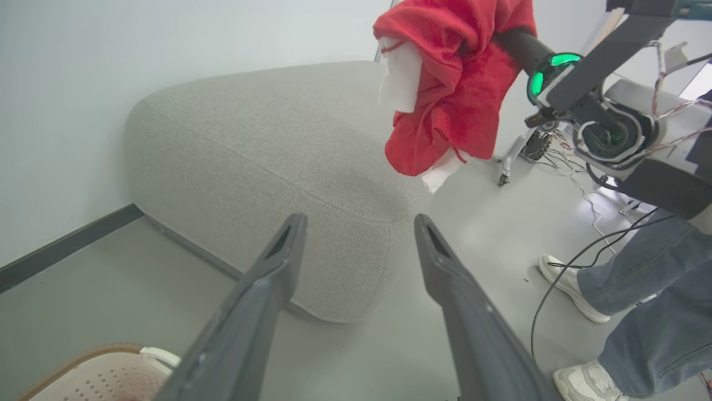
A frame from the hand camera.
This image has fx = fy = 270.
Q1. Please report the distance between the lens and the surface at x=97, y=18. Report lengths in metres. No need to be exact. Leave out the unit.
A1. 0.38

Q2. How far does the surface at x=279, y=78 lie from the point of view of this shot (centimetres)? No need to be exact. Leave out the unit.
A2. 62

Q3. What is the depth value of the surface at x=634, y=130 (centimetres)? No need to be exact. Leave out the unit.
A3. 19

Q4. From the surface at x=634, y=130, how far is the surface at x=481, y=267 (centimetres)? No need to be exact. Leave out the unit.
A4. 77

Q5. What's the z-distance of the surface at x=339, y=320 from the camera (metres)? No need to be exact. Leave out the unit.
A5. 0.48

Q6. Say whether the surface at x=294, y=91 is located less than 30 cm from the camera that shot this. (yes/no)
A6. No

